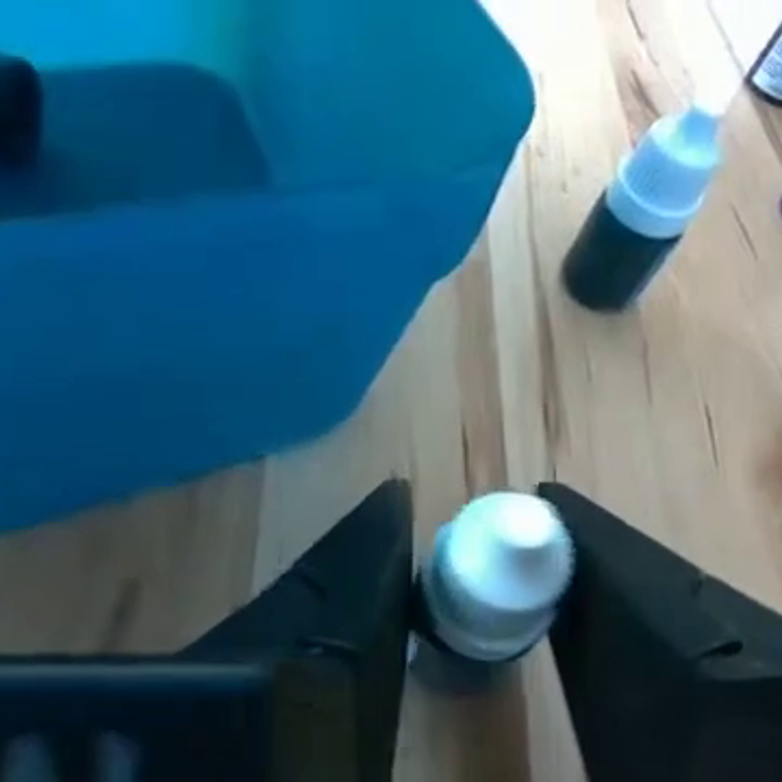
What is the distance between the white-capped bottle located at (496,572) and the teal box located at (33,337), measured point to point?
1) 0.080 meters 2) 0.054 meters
2)
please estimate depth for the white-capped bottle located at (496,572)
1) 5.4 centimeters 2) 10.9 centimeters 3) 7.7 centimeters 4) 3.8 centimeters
3)
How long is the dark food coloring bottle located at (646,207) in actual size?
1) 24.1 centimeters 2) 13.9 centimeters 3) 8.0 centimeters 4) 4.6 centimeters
4)
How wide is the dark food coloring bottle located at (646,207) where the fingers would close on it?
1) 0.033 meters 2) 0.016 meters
2)
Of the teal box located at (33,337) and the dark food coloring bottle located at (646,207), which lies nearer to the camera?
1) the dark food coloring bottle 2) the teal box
2)
